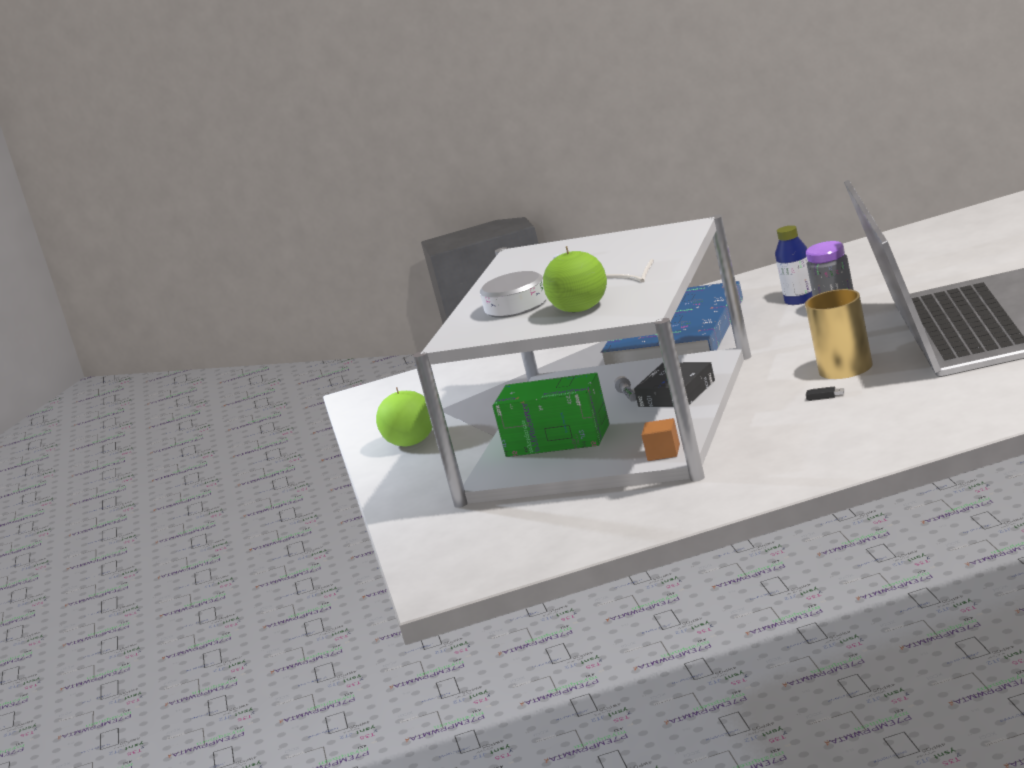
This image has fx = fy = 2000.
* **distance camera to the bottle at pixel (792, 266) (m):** 2.99
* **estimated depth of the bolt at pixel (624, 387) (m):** 2.77
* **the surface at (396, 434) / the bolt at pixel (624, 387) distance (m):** 0.33
